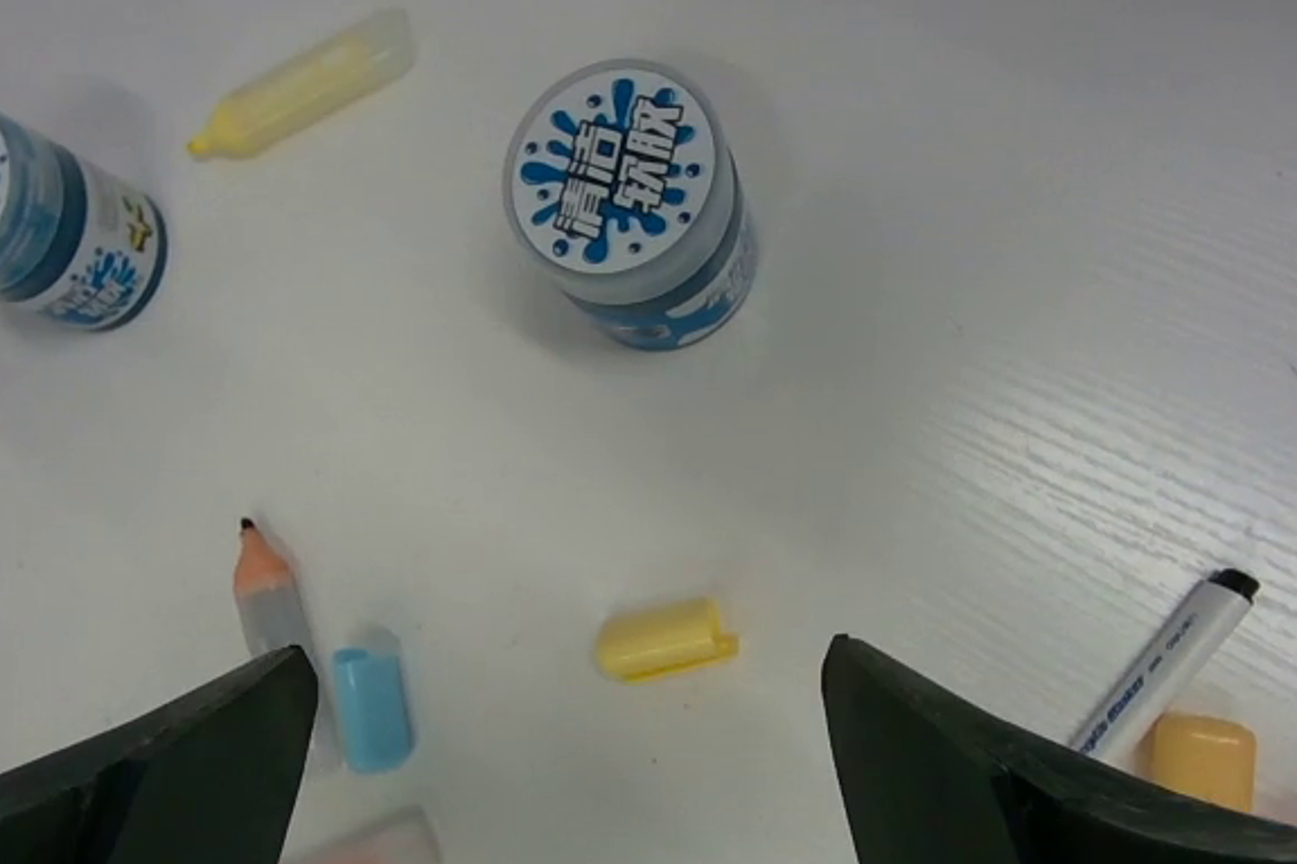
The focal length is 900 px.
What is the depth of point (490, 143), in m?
0.33
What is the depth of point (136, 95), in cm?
37.7
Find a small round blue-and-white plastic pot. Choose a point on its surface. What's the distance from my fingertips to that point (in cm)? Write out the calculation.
Where the fingertips would meet: at (566, 663), depth ≈ 14.9 cm
Small round blue-and-white plastic pot: at (621, 179), depth ≈ 24.2 cm
Forward = object depth - fingertip depth = 24.2 - 14.9 = 9.3 cm
Right of the fingertips ≈ 1.2 cm
Down from the fingertips ≈ -12.0 cm
Distance = √(forward² + right² + down²) = √(9.3² + 1.2² + (-12.0)²) = 15.2 cm
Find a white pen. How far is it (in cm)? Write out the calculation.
Location: (1221, 598)
Opposite edges: (1146, 649), (1187, 684)
Span in the image = √((1187 - 1146)² + (684 - 649)²) = 54 px
Real span ≈ 1.5 cm
Distance from the camera = focal length × real span / span in the image = 900 × 1.5 / 54 = 25.0 cm
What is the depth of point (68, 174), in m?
0.32
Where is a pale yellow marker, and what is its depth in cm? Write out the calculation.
Location: (371, 55)
Opposite edges: (287, 63), (317, 119)
Span in the image = √((317 - 287)² + (119 - 63)²) = 64 px
Real span ≈ 2.5 cm
Distance from the camera = focal length × real span / span in the image = 900 × 2.5 / 64 = 35.2 cm
